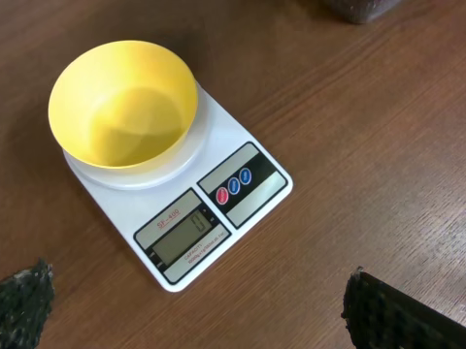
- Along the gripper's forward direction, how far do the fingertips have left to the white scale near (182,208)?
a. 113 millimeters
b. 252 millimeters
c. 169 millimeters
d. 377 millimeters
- c. 169 millimeters
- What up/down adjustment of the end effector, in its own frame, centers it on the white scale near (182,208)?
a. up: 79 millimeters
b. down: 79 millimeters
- b. down: 79 millimeters
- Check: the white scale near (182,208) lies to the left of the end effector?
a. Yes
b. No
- a. Yes
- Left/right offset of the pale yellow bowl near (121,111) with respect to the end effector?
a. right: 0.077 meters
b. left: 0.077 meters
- b. left: 0.077 meters
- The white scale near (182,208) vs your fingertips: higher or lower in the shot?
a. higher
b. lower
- a. higher
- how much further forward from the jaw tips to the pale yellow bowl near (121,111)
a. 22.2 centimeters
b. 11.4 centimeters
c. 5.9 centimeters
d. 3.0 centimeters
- a. 22.2 centimeters
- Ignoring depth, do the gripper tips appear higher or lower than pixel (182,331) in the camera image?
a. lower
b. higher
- b. higher
